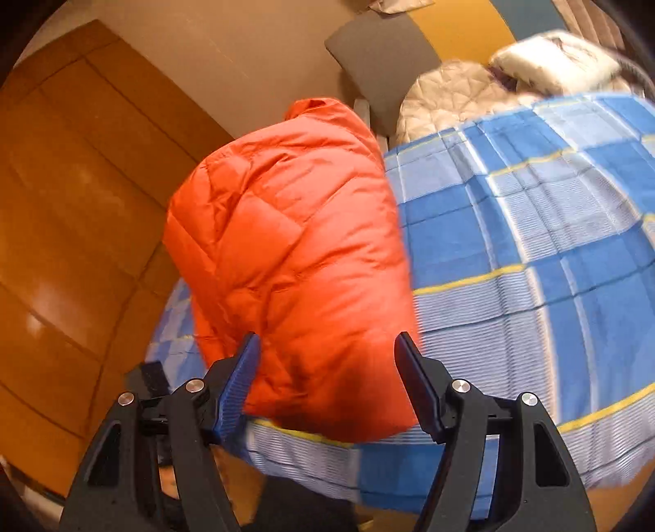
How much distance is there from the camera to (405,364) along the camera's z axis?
0.323ft

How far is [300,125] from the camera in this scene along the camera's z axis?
0.761 feet

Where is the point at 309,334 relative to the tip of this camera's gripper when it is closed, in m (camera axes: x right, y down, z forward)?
(-0.013, 0.003, 0.034)

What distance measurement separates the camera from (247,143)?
8.44 inches

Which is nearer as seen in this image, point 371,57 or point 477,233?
point 477,233

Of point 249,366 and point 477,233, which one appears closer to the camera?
point 249,366

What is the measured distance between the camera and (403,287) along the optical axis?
185mm

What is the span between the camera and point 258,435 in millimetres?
261

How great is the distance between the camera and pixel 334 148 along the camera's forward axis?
0.227 meters

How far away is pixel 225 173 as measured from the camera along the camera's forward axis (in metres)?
0.206

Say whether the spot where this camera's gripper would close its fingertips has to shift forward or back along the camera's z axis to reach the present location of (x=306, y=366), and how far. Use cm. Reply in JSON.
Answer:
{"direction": "forward", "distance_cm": 3.1}

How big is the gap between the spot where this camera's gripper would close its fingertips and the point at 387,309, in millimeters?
55

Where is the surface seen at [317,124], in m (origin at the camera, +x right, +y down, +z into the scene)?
(-0.012, -0.160, 0.238)

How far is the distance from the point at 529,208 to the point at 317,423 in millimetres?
308

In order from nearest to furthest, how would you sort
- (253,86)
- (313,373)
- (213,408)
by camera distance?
(213,408) < (313,373) < (253,86)

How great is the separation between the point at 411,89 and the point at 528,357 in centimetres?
85.5

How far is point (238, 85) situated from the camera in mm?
1128

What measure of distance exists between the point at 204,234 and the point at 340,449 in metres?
0.240

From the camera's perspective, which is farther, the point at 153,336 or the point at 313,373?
the point at 153,336

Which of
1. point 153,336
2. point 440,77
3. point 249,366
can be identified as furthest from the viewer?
point 153,336

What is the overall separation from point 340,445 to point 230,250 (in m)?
0.210

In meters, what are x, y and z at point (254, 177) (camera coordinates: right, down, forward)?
(-0.065, -0.086, 0.208)

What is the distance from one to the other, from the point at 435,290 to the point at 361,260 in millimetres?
117

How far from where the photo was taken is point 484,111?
542 millimetres

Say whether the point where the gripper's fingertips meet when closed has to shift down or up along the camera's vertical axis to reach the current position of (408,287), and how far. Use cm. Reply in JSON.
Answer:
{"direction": "up", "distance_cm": 2.6}

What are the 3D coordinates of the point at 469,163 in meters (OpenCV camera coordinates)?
(0.214, -0.167, 0.314)

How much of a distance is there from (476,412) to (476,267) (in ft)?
0.685
